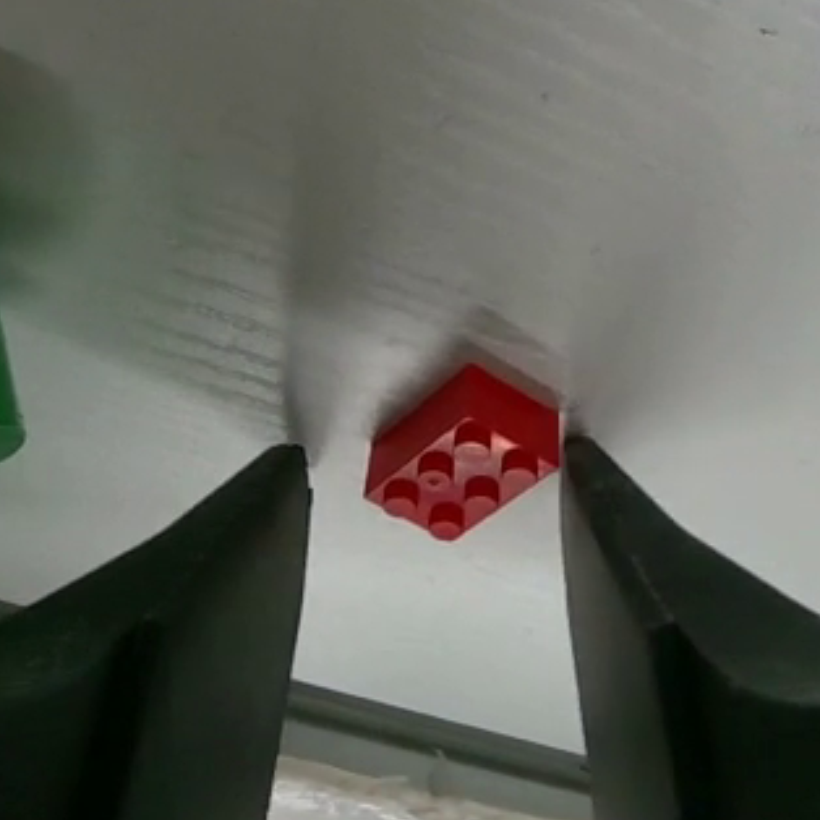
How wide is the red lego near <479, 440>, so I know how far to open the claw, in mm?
18 millimetres

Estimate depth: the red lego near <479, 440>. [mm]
136 millimetres

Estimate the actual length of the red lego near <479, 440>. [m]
0.025 metres

